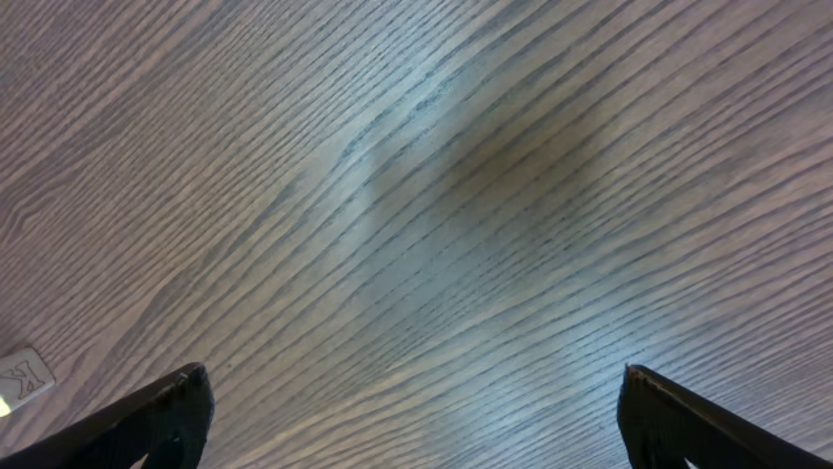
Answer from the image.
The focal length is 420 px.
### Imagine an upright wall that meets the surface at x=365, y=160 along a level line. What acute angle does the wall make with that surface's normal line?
0 deg

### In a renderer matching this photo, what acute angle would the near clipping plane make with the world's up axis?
73 deg

